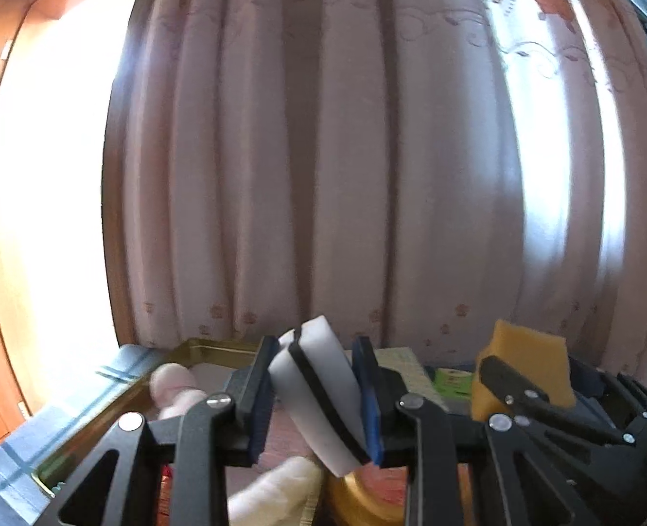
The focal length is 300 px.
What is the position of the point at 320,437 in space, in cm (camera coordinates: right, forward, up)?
(-0.1, 9.3, -6.2)

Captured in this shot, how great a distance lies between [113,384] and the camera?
0.947 ft

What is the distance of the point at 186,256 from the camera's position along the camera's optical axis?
0.355m

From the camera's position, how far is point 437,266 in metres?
0.367

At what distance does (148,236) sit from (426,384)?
1.236 feet

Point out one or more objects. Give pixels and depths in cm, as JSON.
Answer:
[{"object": "flowered curtain", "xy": [325, 131], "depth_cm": 32.5}, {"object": "yellow sponge", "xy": [526, 360], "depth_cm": 14.7}, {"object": "white soft roll", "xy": [270, 497], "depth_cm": 14.7}]

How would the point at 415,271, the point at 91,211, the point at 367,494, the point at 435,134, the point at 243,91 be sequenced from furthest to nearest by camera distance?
the point at 91,211 → the point at 415,271 → the point at 435,134 → the point at 243,91 → the point at 367,494

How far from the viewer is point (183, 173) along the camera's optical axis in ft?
1.062

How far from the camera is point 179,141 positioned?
311mm

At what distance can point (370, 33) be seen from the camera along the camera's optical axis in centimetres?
28.5

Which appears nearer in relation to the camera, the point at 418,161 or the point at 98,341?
the point at 418,161

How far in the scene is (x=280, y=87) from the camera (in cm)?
30.9

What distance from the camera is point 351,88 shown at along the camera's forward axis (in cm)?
30.8

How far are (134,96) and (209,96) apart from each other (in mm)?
190

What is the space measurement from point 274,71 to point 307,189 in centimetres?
15.6

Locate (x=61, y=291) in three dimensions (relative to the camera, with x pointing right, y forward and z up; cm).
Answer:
(-62.3, 49.9, -6.4)

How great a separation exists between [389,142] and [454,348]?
304 millimetres

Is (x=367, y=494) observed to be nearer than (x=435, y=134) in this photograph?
Yes
